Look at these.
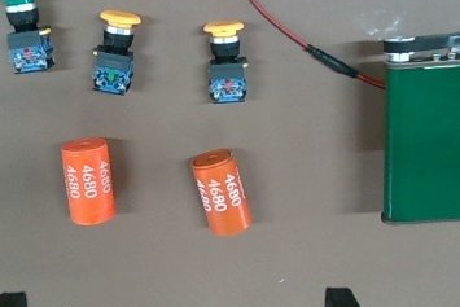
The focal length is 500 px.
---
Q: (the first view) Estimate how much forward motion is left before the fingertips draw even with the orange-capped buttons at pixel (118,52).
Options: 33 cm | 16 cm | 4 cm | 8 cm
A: 33 cm
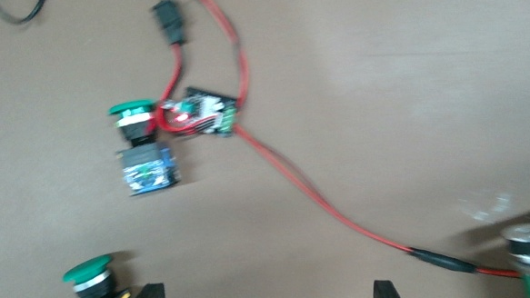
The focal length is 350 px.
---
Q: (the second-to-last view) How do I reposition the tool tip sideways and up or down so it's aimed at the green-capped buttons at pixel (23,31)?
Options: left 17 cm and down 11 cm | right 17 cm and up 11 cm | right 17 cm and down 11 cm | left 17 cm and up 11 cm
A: left 17 cm and up 11 cm
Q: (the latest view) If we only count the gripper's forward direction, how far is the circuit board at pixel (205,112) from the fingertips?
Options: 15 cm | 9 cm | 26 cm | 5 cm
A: 15 cm
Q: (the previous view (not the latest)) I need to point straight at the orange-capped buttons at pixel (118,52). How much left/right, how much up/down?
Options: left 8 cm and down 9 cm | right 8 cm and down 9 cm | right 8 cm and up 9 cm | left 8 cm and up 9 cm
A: left 8 cm and up 9 cm
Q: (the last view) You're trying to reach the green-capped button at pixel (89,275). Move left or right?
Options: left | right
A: left
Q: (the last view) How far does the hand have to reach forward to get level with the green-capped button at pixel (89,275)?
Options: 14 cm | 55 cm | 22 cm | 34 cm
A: 14 cm
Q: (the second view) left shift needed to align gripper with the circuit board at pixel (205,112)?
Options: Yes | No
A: Yes
